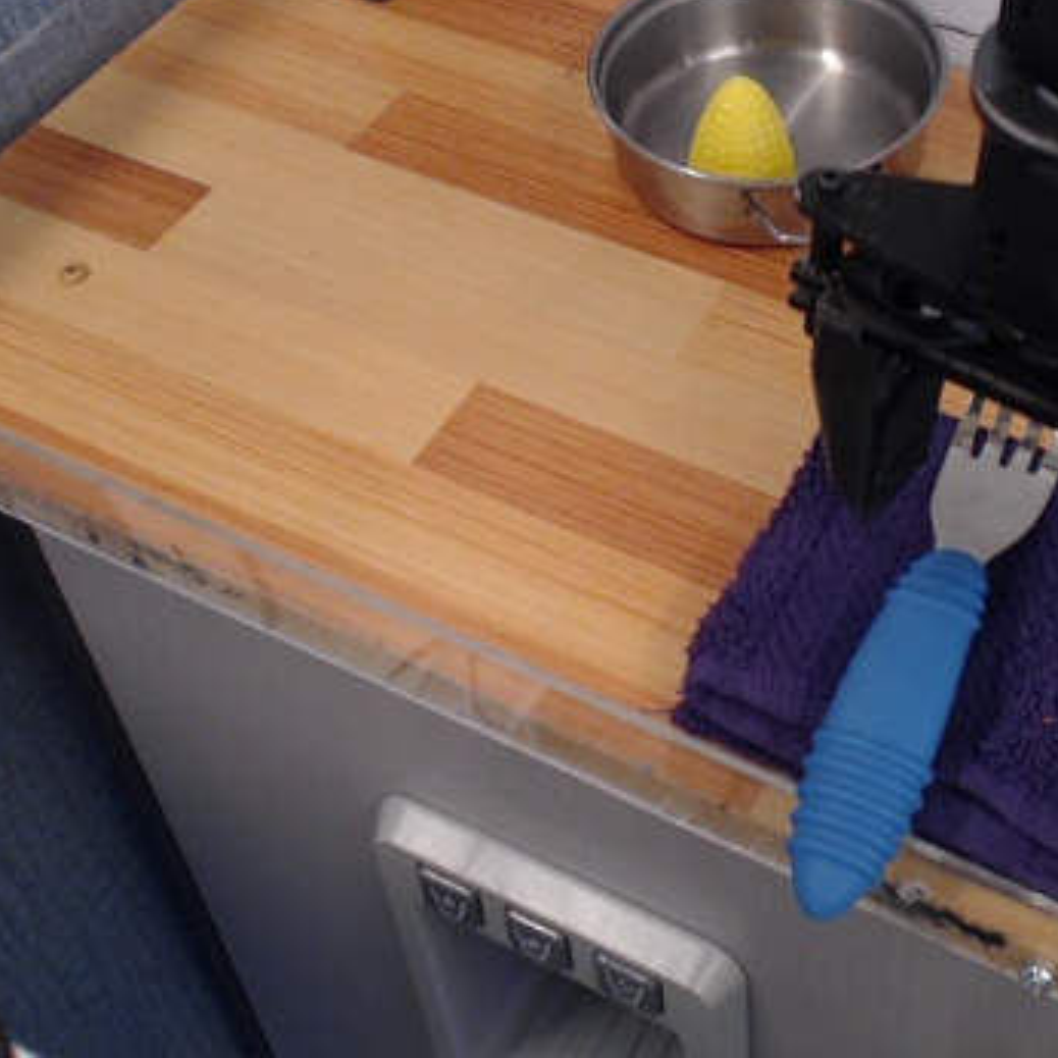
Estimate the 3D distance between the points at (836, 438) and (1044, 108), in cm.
9.6
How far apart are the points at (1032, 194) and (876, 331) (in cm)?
5.1
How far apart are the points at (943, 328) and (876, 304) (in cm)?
1.3
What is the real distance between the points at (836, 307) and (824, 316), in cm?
0.3
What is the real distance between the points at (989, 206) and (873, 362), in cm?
4.5
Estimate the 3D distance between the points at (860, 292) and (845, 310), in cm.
0.5
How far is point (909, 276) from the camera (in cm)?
33.7
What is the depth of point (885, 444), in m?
0.352
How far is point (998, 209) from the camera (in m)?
0.298
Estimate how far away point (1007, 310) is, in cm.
31.0
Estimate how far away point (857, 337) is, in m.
0.331
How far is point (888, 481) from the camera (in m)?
0.363
